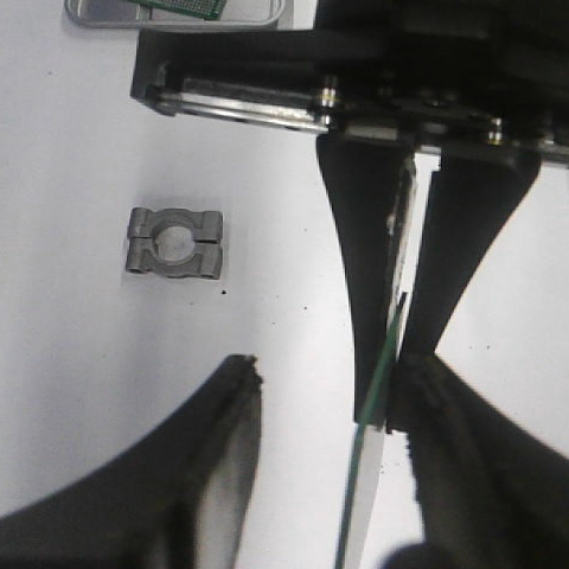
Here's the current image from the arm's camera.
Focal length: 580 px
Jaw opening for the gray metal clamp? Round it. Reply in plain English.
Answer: 2 in
